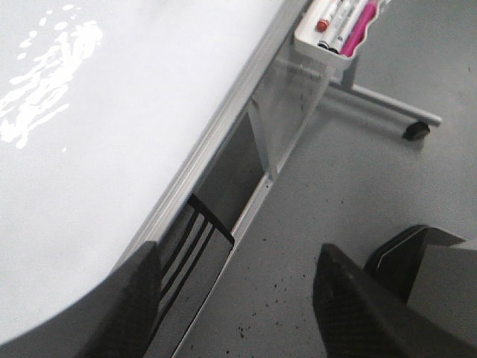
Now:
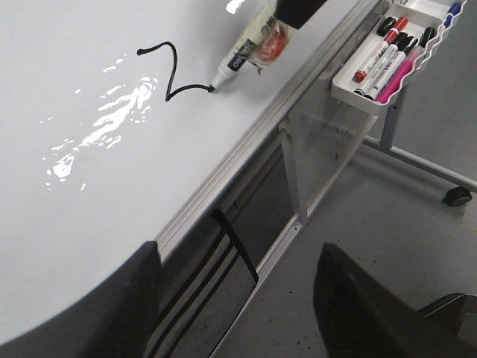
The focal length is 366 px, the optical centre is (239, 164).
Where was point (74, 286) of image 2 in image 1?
[42, 314]
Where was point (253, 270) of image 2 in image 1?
[229, 235]
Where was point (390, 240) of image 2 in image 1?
[355, 179]
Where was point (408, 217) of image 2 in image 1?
[371, 155]
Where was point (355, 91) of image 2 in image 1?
[319, 44]
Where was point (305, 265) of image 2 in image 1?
[277, 212]
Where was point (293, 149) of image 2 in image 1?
[259, 114]
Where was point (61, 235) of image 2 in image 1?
[16, 265]
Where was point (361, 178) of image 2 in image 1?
[325, 121]
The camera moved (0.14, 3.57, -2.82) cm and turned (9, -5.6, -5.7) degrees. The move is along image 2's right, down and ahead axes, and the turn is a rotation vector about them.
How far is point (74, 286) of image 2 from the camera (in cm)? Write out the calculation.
Same point in image 1: (42, 314)
Lens distortion: small
With the camera's turn undone = (42, 314) rotated by (-9, 5.6, 5.7) degrees = (56, 357)
Disparity in y = 357 - 286 = 71 px
Pixels from centre = 357 - 164 = 193 px
Depth = (focal length * move down - pixels from centre * move ahead) / disparity = (366 * 3.57 - 193 * (-2.82)) / 71 = (1306.62 - (-544.26)) / 71 = 1850.88 / 71 = 26.1 cm
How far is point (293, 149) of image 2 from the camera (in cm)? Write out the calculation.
Same point in image 1: (259, 114)
Lens distortion: small
With the camera's turn undone = (259, 114) rotated by (-9, 5.6, 5.7) degrees = (297, 176)
Disparity in y = 176 - 149 = 27 px
Pixels from centre = 176 - 164 = 12 px
Depth = (focal length * move down - pixels from centre * move ahead) / disparity = (366 * 3.57 - 12 * (-2.82)) / 27 = (1306.62 - (-33.84)) / 27 = 1340.46 / 27 = 49.6 cm
